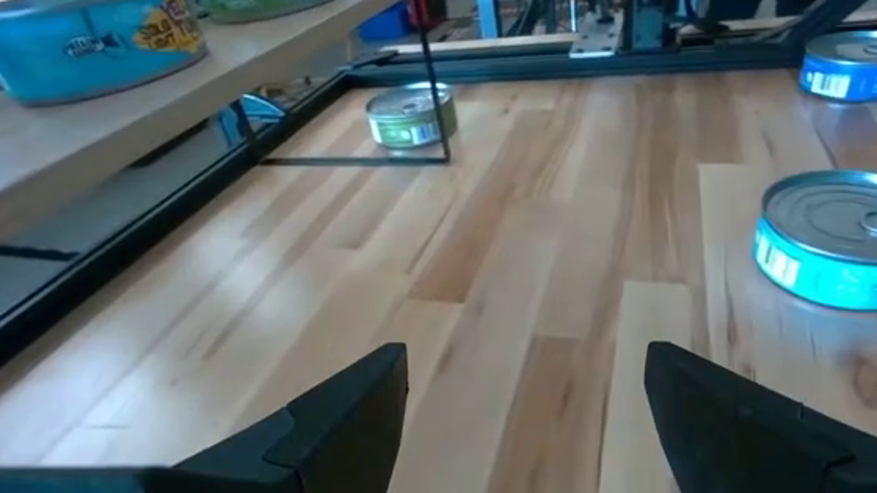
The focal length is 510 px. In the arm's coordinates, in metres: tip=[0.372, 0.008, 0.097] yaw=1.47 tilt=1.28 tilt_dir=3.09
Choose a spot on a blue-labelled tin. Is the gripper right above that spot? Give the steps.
Blue-labelled tin: pixel (77, 46)
Going straight down, the gripper lands: below the picture
Error right in the picture ≈ -0.158 m
Error up in the picture ≈ 0.128 m
Picture right, in the arm's axes = (cos(yaw), sin(yaw)) = (cos(1.47), sin(1.47)) = (0.101, 0.995)
Picture up, in the arm's axes = (-sin(yaw), cos(yaw)) = (-0.995, 0.101)
Move = error right × picture right + error up × picture up = -0.158 × (0.101, 0.995) + 0.128 × (-0.995, 0.101) = (-0.143, -0.144) m
Target = tip + move = (0.372, 0.008) + (-0.143, -0.144) = (0.229, -0.136) m
Distance to move = √((-0.143)² + (-0.144)²) = 0.203 m
Lined up (within 0.02 m)? 0.203 ≥ 0.02, so no
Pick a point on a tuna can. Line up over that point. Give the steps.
Tuna can: pixel (857, 233)
Going straight down, the gripper lands: below the picture
Error right in the picture ≈ 0.163 m
Error up in the picture ≈ 0.137 m
Picture right, in the arm's axes = (cos(yaw), sin(yaw)) = (cos(1.47), sin(1.47)) = (0.101, 0.995)
Picture up, in the arm's axes = (-sin(yaw), cos(yaw)) = (-0.995, 0.101)
Move = error right × picture right + error up × picture up = 0.163 × (0.101, 0.995) + 0.137 × (-0.995, 0.101) = (-0.120, 0.176) m
Target = tip + move = (0.372, 0.008) + (-0.120, 0.176) = (0.252, 0.184) m
Distance to move = √((-0.120)² + 0.176²) = 0.213 m
Already lined up (within 0.02 m)? 0.213 ≥ 0.02, so no
